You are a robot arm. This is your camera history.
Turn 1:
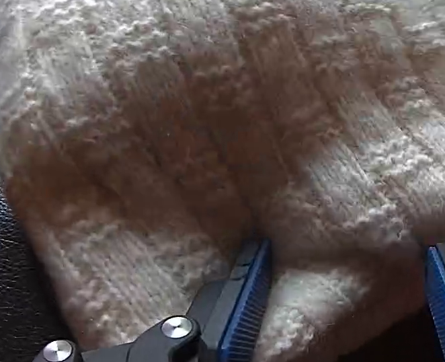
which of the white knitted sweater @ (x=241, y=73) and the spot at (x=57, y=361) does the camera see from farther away The white knitted sweater @ (x=241, y=73).
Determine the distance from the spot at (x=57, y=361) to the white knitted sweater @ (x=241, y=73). 3.4 in.
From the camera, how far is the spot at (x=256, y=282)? 4.2 in.
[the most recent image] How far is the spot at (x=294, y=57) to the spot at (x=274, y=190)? 1.5 in.
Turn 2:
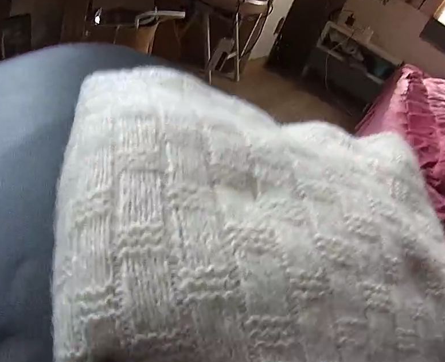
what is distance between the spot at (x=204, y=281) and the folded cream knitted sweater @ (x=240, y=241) 0.9 in.
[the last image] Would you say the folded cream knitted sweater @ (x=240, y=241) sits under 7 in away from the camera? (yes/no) Yes.
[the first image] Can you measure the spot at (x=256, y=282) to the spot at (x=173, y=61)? 2.5 in.
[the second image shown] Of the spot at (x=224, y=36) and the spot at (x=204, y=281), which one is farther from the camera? The spot at (x=224, y=36).
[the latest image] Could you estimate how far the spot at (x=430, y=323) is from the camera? 5.8 in.
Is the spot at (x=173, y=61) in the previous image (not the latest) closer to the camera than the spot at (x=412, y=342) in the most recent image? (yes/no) Yes.
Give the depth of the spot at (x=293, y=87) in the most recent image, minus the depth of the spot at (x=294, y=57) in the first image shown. 78.8 in.
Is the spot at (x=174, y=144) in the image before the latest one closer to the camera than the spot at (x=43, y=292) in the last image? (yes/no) Yes.
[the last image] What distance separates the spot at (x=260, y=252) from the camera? 5.1 in.
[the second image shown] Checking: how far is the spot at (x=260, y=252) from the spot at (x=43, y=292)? 4.6 in.
